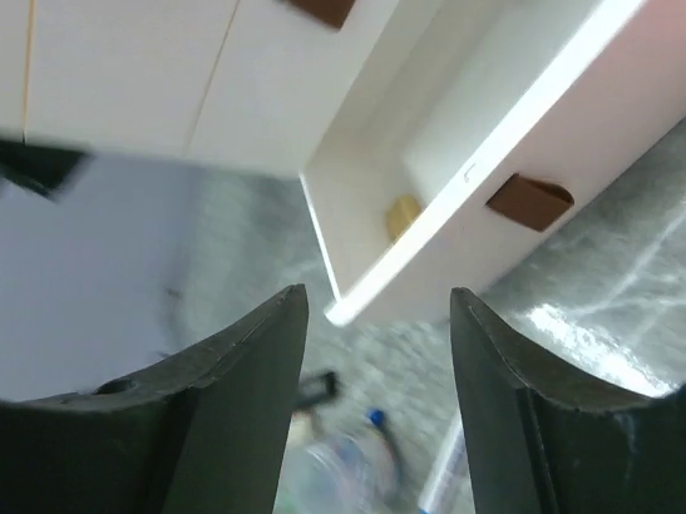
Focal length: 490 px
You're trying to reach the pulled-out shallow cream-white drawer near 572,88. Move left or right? Right.
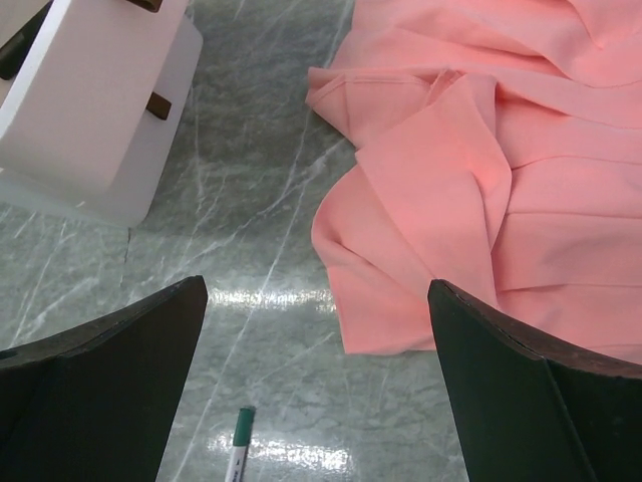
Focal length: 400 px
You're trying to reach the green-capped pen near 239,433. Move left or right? Left.
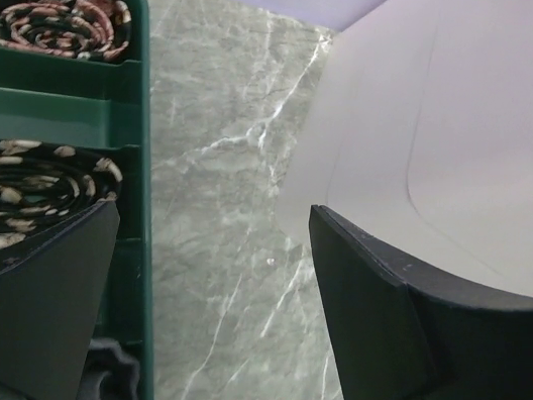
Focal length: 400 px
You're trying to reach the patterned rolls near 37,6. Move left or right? Left.
